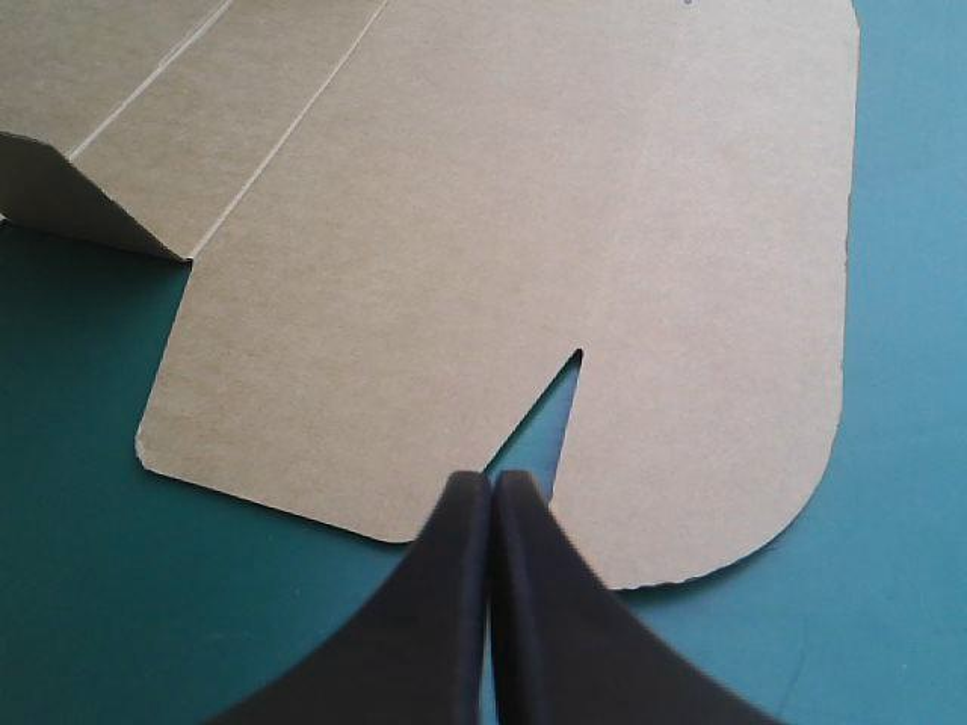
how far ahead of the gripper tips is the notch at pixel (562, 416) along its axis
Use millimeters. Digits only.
147
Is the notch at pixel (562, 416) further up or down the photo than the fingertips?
up
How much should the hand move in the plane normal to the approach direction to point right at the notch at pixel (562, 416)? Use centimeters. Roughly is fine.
right 3; down 6
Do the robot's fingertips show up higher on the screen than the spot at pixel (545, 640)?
yes
